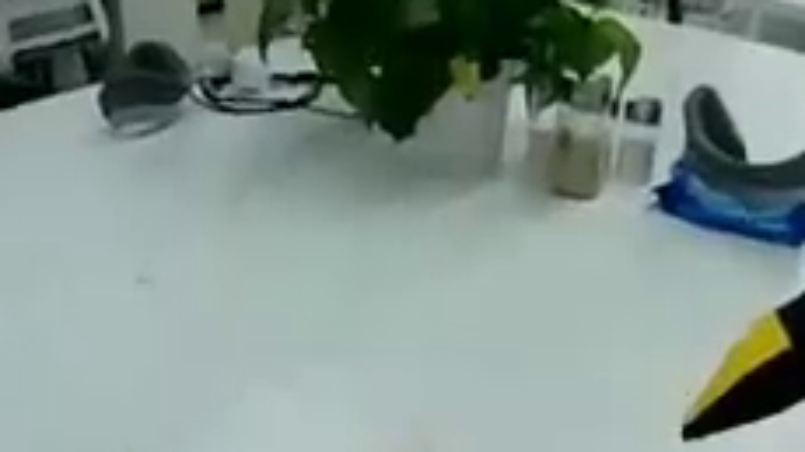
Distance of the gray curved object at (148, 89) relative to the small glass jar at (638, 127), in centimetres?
61.0
